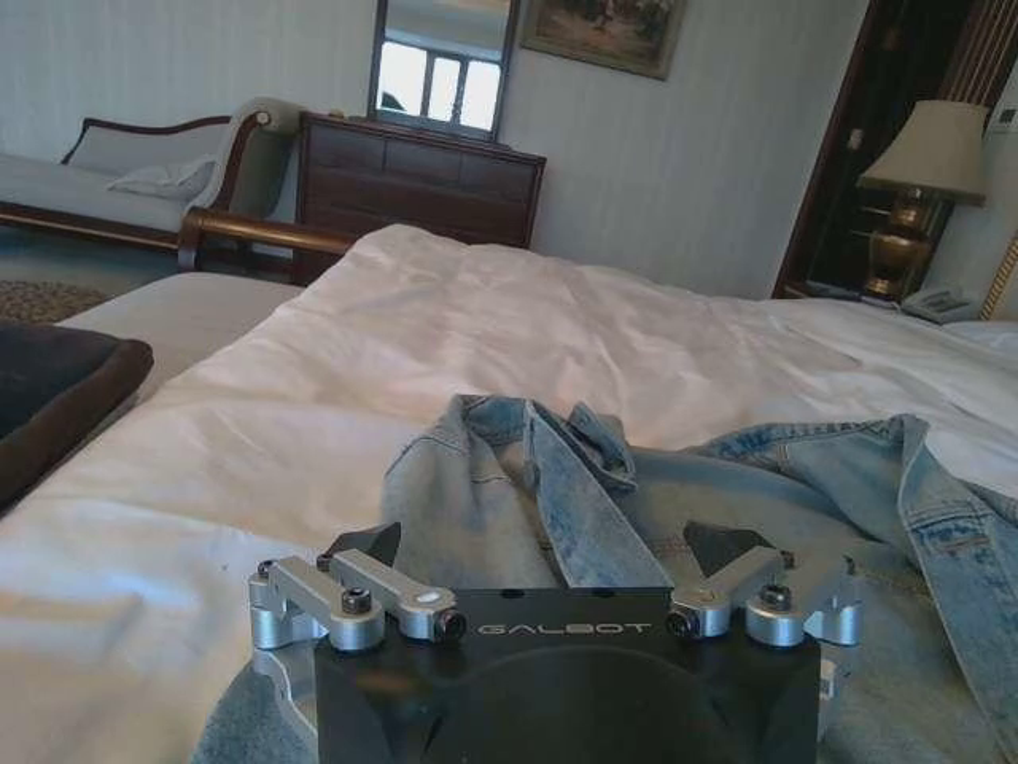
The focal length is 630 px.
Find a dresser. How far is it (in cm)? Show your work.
Position in the image: (373, 175)
Endpoints: (300, 171), (536, 202)
Apparent span = √((536 - 300)² + (202 - 171)²) = 238 px
Actual span ≈ 114.6 cm
Distance from the camera = focal length × actual span / apparent span = 630 × 114.6 / 238 = 303.4 cm
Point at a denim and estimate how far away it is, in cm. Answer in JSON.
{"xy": [942, 669], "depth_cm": 39.7}
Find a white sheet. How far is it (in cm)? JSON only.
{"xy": [260, 454], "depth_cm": 44.1}
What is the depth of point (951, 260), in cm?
249.0
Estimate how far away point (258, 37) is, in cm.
320.7
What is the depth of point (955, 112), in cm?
221.1
